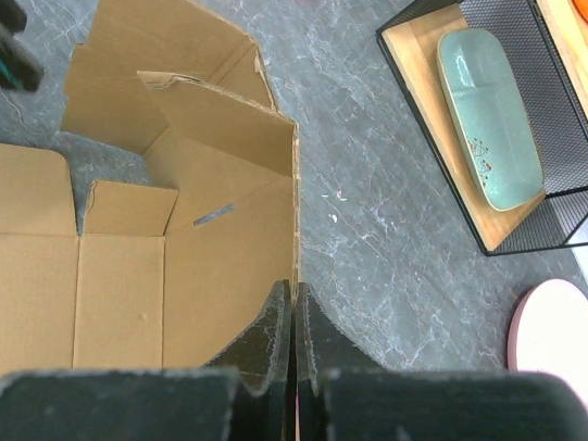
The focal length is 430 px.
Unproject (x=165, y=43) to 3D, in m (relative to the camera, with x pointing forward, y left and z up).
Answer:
(0.202, 0.060, 0.083)

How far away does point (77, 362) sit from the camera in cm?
28.1

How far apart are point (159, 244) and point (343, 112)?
0.236m

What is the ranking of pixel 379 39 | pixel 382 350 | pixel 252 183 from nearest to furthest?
1. pixel 252 183
2. pixel 382 350
3. pixel 379 39

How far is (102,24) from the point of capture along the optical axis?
7.55 inches

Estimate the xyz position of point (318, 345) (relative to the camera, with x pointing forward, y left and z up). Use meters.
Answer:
(0.088, -0.005, -0.026)

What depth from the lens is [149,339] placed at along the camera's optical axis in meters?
0.301

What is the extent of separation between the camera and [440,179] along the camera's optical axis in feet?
1.636

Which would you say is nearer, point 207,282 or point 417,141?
point 207,282

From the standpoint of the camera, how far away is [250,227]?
20.8cm

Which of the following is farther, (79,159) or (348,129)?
(348,129)

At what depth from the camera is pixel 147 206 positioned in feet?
0.976

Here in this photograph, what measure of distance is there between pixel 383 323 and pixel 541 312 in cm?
26.5

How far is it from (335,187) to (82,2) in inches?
10.24

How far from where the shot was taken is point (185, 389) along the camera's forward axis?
33 mm

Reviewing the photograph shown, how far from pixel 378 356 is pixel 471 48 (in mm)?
381

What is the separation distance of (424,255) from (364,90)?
192mm

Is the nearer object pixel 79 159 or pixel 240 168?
pixel 240 168

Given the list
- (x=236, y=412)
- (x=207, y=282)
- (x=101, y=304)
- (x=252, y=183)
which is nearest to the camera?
(x=236, y=412)

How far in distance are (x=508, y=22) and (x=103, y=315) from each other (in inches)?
21.67

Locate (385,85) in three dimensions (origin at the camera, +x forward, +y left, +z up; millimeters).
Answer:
(478, -102, 151)

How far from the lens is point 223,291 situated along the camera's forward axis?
230 mm

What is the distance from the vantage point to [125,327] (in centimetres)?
29.7
